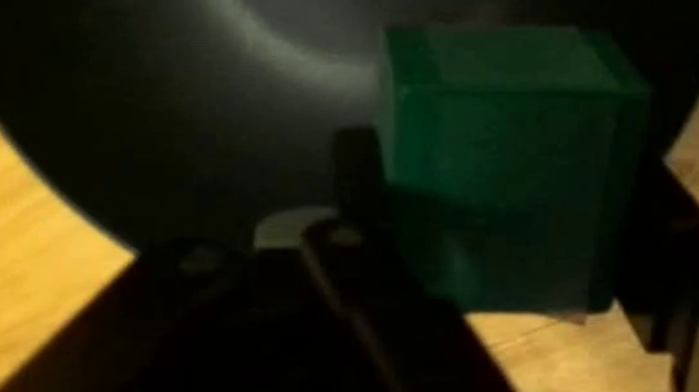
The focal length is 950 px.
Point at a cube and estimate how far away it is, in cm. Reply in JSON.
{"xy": [508, 175], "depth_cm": 13.8}
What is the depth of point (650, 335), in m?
0.142
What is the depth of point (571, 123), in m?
0.135
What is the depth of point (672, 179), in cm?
14.6
